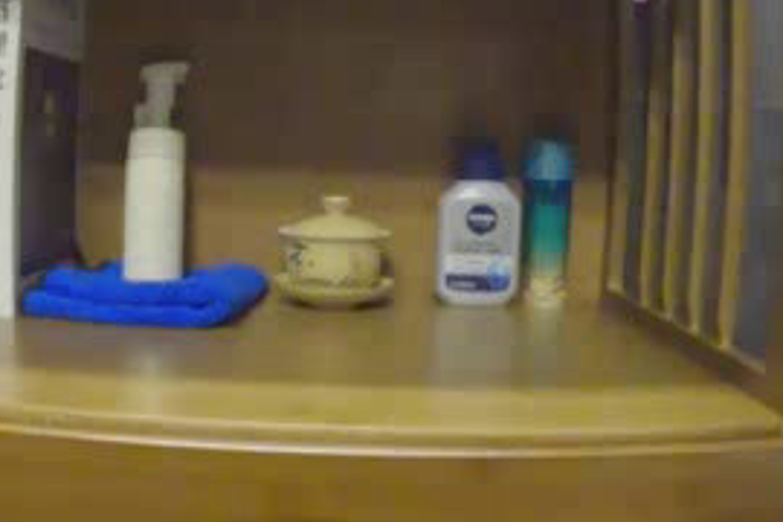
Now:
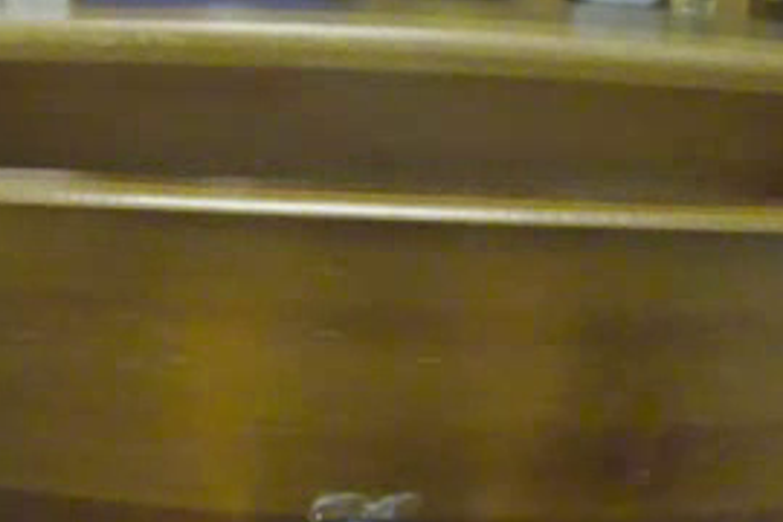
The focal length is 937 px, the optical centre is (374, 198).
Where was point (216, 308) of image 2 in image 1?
out of view
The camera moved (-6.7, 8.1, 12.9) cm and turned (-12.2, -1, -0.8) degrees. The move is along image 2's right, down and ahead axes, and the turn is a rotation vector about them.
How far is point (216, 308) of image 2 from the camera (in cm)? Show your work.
In image 1: out of view, so can't triangulate
Depth ≈ 13.0 cm
